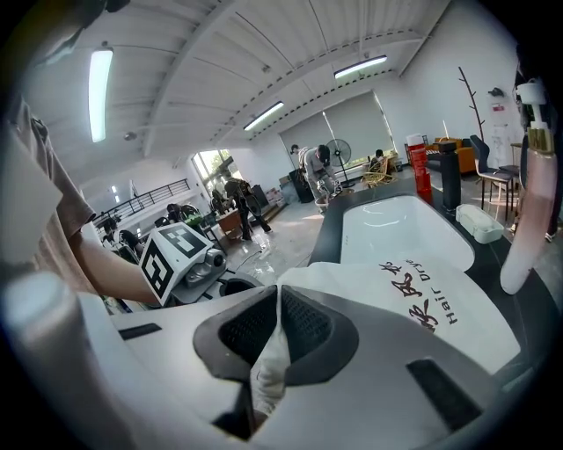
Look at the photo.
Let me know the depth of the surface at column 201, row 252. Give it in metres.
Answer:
0.15 metres
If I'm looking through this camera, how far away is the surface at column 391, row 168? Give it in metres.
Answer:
3.02 metres
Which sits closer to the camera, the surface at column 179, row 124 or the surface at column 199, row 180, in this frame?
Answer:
the surface at column 179, row 124
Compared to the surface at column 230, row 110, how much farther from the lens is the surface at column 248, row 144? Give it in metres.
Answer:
2.25 metres
